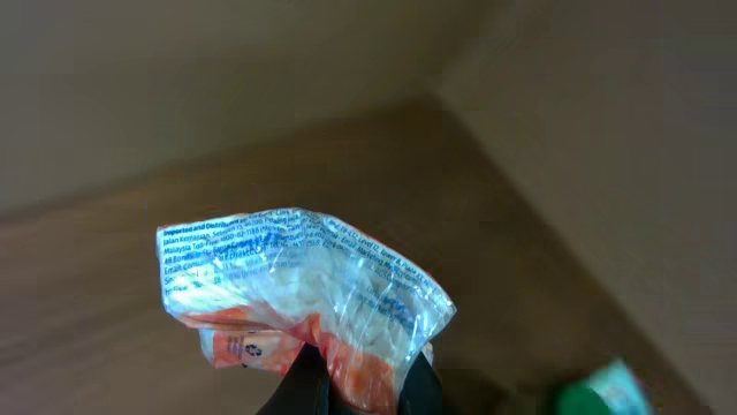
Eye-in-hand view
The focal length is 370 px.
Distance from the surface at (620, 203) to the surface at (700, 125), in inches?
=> 4.9 inches
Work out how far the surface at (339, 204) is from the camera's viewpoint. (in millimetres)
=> 428 millimetres
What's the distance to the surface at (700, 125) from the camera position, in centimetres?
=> 40.6 centimetres
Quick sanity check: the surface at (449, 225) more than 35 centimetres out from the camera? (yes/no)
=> yes
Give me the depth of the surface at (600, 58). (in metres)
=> 0.449 metres
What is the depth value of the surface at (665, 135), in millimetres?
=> 432 millimetres
